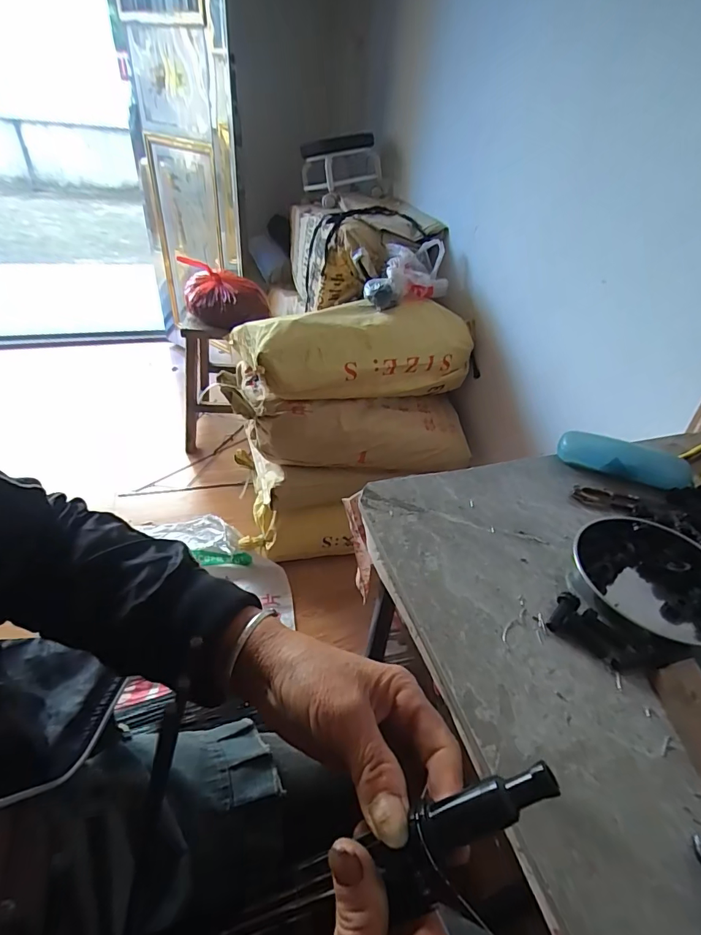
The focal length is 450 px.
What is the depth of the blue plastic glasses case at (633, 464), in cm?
55.9
